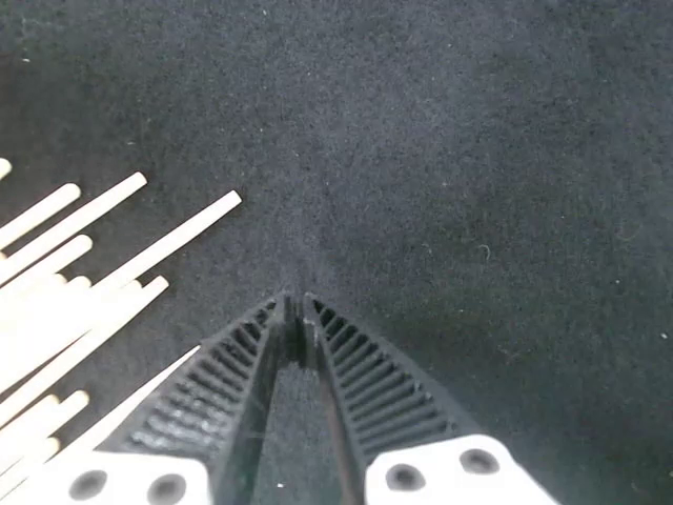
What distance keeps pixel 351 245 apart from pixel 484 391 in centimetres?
6.0

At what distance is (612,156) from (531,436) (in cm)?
8.8

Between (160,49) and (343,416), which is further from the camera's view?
(160,49)

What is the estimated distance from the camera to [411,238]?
0.15 meters

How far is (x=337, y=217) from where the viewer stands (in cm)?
15.5

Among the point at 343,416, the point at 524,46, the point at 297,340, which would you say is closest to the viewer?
the point at 343,416

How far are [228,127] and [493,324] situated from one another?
10.8 centimetres

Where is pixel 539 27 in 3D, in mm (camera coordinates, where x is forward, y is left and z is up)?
(156, -68, 71)

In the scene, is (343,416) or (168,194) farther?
(168,194)

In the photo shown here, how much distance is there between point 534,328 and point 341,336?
0.222 ft

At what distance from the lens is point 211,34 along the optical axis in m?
0.17

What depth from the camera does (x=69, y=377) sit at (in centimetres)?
15.7

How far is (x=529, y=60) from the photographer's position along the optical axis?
15.5cm

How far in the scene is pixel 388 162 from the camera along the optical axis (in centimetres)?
15.6

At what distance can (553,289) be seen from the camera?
145 millimetres

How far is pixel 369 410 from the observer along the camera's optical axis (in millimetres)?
89

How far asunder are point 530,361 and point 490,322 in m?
0.02

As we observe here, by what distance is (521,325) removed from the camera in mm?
145

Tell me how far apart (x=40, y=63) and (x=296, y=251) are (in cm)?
11.9

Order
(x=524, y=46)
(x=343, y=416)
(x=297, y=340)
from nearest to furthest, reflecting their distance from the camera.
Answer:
(x=343, y=416) → (x=297, y=340) → (x=524, y=46)

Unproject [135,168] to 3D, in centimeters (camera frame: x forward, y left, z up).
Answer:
(16.5, 6.7, 2.6)

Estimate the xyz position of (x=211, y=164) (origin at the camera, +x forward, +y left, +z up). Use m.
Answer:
(0.162, 0.040, 0.028)

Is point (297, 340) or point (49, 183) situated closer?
point (297, 340)
